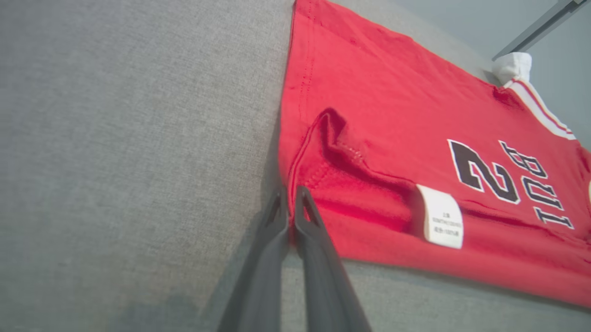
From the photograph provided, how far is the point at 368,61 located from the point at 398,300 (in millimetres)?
189

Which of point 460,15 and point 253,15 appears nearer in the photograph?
point 253,15

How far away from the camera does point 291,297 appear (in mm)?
117

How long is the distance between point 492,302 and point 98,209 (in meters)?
0.25

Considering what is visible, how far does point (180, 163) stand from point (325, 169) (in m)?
0.08

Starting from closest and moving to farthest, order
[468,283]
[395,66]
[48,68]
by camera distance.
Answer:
1. [48,68]
2. [468,283]
3. [395,66]

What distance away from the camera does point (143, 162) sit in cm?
11.4

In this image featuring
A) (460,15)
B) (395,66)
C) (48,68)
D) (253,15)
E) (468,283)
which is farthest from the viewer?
(460,15)

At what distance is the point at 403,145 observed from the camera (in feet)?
0.56

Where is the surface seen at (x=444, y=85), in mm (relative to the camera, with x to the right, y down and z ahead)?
(153, -94, 228)

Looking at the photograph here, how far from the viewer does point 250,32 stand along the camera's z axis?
17.1 cm

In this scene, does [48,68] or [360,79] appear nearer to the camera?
[48,68]

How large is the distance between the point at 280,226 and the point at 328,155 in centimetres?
7.3

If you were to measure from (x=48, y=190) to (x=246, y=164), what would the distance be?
9.1 cm

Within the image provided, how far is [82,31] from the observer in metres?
0.13

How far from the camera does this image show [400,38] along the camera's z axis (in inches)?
8.83

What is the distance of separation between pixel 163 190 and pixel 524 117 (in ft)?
1.26

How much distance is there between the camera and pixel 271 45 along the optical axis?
172 millimetres

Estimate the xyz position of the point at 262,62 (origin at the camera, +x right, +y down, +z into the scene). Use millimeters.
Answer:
(-24, -82, 162)

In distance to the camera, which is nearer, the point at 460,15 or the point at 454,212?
the point at 454,212

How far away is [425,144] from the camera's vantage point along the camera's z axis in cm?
18.1

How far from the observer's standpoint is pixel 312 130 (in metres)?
0.14

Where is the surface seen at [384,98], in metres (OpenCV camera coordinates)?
(0.073, -0.064, 0.186)
